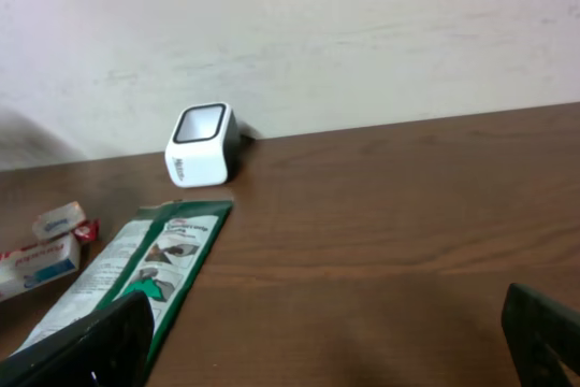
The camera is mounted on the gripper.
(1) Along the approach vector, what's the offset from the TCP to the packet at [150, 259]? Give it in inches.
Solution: 8.8 inches
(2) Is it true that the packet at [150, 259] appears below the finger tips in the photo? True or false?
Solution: false
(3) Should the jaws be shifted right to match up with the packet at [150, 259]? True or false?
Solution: false
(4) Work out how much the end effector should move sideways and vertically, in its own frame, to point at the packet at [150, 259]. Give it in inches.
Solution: left: 7.0 inches / down: 5.6 inches
